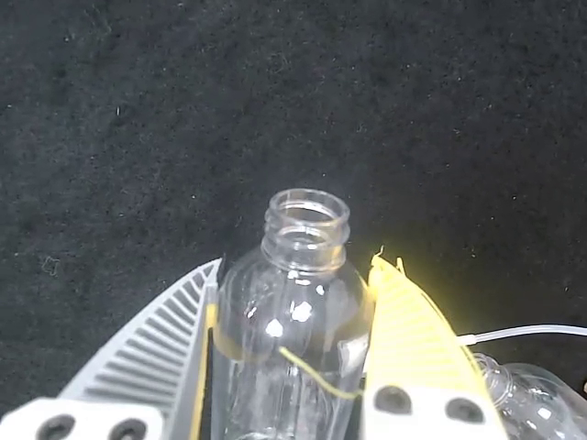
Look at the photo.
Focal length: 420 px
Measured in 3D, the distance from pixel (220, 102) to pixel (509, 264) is 15 centimeters.
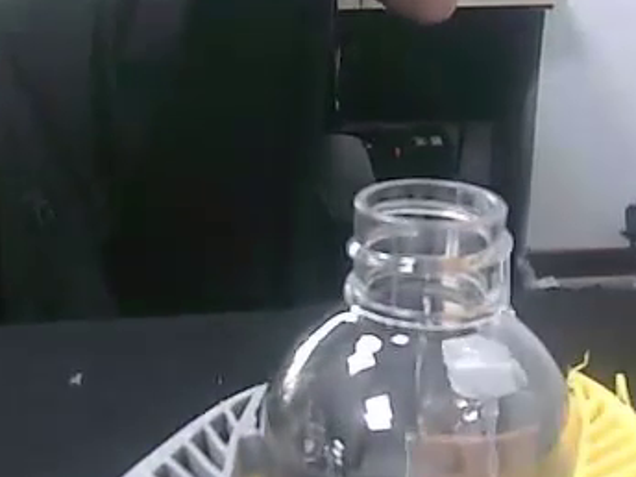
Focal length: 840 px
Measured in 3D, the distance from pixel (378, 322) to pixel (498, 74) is 165 centimeters.
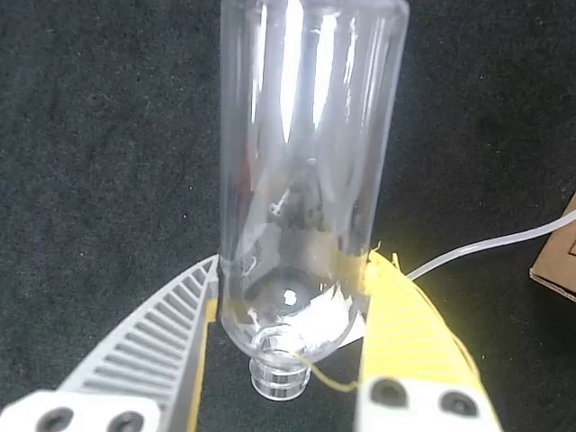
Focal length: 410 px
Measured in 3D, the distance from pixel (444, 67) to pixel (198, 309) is 14 centimeters.
